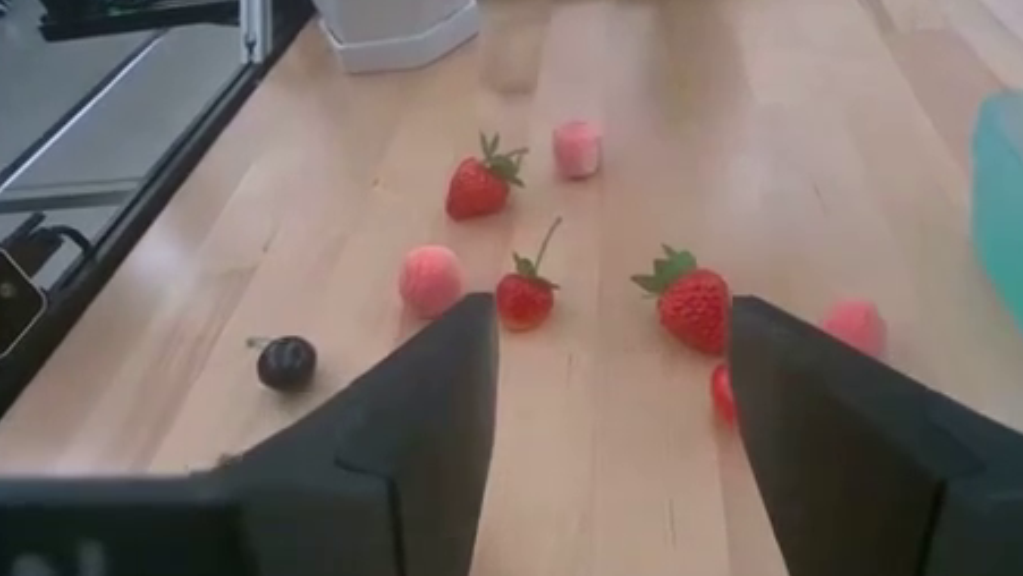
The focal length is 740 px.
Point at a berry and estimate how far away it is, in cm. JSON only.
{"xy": [690, 289], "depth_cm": 30.9}
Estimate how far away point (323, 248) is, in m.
0.413
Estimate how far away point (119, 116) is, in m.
2.683
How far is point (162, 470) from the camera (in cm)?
30.7
